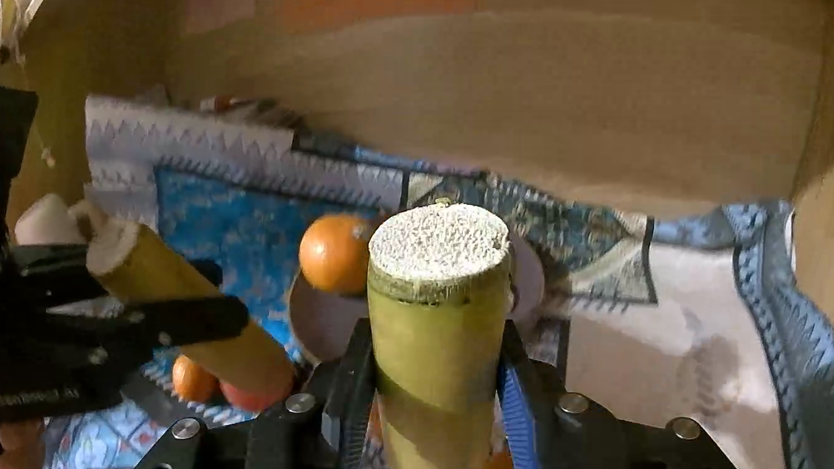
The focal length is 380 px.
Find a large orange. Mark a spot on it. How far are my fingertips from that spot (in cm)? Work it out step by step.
Where the fingertips would meet: pixel (435, 343), depth ~ 12.9 cm
Large orange: pixel (334, 242), depth ~ 27.2 cm
Forward = object depth - fingertip depth = 27.2 - 12.9 = 14.3 cm
Right of the fingertips ~ -7.1 cm
Down from the fingertips ~ -3.3 cm
Straight-line distance = sqrt(forward**2 + right**2 + down**2) = sqrt(14.3**2 + (-7.1)**2 + (-3.3)**2) = 16.3 cm
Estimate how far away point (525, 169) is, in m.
0.350
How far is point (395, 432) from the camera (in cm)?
10.3
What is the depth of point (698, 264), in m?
0.288
